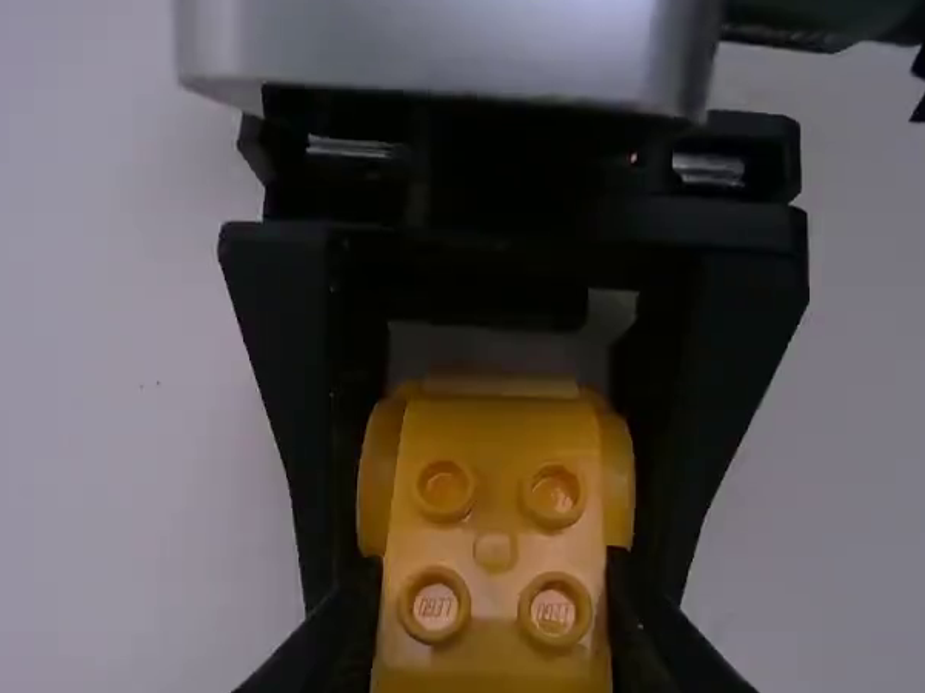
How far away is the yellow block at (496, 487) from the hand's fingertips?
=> The gap is 1.7 centimetres.
